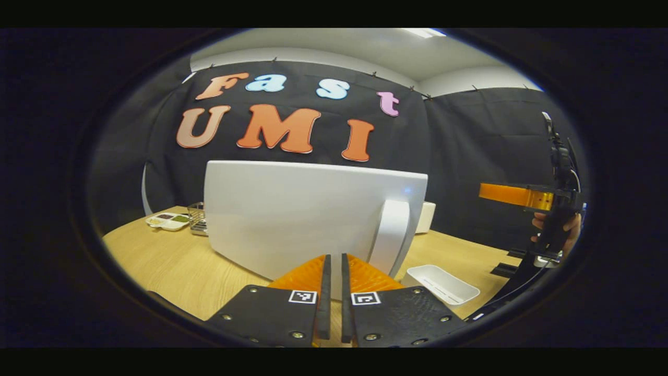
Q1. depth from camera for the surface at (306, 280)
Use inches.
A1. ~3.7 in

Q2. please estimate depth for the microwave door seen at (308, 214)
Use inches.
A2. ~7.3 in

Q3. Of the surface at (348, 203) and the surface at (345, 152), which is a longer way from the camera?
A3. the surface at (345, 152)

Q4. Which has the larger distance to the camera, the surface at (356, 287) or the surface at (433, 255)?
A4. the surface at (433, 255)

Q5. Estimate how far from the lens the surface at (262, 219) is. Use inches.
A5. ~8.2 in

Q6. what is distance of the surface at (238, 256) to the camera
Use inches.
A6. ~9.3 in

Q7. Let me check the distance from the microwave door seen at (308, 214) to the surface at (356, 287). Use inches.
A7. ~4.5 in

